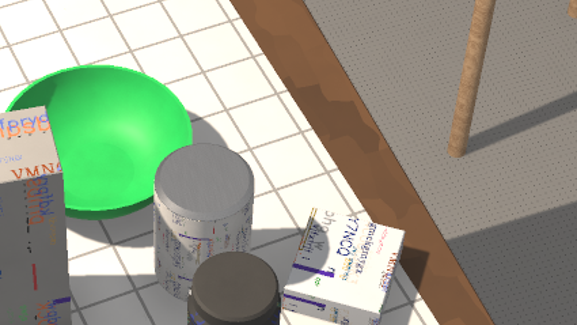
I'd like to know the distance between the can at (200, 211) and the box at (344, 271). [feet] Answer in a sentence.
I'd say 0.5 ft.
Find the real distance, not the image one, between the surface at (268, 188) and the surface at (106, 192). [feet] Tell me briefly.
Looks like 0.4 ft.
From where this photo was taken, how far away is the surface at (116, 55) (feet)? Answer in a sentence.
It's 5.0 ft away.
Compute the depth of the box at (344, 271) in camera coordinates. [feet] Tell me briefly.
4.4 ft from the camera.
